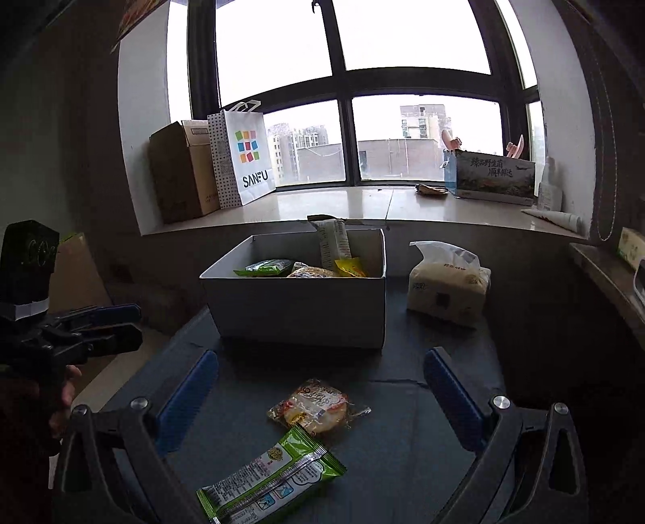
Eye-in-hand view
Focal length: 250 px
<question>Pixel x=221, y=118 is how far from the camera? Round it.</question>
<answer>around 73 centimetres</answer>
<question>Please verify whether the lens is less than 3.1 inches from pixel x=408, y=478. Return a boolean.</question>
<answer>false</answer>
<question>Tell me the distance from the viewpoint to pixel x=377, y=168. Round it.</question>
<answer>around 98 centimetres</answer>
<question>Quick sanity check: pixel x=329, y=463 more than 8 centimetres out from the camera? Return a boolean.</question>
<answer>true</answer>
